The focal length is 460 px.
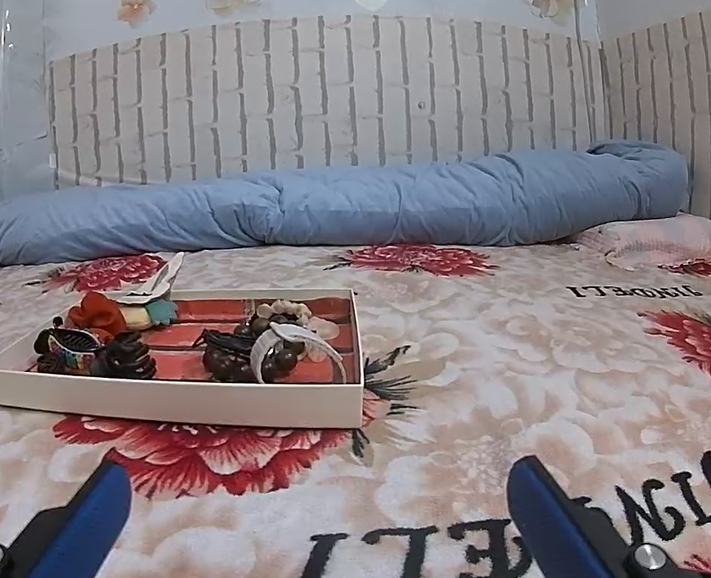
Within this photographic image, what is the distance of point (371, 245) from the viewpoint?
94.5 centimetres

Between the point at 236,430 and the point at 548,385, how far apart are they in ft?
0.824

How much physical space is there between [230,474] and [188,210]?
0.763 metres

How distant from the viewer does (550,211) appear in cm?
91.8

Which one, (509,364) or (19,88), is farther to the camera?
(19,88)

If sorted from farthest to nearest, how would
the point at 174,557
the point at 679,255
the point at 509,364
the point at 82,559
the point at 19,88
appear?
1. the point at 19,88
2. the point at 679,255
3. the point at 509,364
4. the point at 174,557
5. the point at 82,559

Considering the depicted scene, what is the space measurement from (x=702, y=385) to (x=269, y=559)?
0.400 meters

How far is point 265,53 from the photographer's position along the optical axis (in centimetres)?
122.5

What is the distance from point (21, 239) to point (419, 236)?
914mm

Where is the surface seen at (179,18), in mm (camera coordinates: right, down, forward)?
(-518, -852, 1165)

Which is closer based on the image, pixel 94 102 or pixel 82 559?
pixel 82 559

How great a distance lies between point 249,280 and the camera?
2.222 feet

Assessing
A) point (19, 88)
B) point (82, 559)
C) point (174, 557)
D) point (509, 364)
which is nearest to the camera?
point (82, 559)

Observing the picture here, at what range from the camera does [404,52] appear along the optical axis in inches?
49.35

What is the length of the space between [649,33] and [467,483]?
1407 mm

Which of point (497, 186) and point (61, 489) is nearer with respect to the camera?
point (61, 489)

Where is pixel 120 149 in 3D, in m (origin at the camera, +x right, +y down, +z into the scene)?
(-0.723, -0.454, 1.260)

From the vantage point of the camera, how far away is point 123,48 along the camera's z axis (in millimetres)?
1170

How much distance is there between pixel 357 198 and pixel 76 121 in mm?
1002

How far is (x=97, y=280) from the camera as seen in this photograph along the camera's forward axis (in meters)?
0.712

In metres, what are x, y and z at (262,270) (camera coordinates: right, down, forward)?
(-0.154, -0.032, 0.750)

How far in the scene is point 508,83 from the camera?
4.242 ft

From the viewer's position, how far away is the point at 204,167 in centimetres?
130.3
